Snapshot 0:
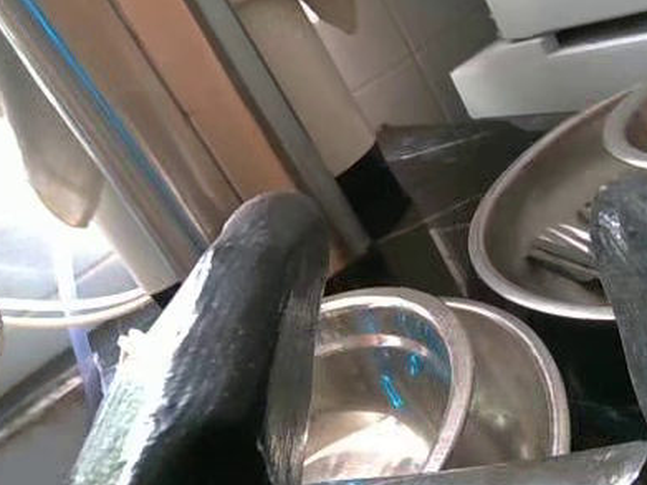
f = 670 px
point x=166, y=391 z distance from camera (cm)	6.0
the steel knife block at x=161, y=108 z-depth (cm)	34.5
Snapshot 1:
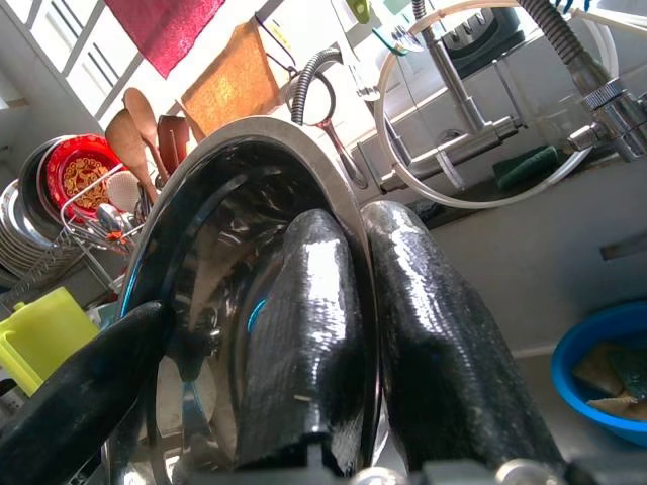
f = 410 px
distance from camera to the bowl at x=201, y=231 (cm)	17.4
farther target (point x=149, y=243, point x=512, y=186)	point x=512, y=186
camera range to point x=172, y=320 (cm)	16.0
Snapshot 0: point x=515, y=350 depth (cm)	19.2
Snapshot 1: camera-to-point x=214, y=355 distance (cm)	16.5
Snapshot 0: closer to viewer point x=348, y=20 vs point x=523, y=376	point x=523, y=376
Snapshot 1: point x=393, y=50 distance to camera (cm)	42.8
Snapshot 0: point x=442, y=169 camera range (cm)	46.2
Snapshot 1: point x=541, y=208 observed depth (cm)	43.8
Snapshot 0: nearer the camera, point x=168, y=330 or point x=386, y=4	point x=168, y=330
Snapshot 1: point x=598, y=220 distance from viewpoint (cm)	41.8
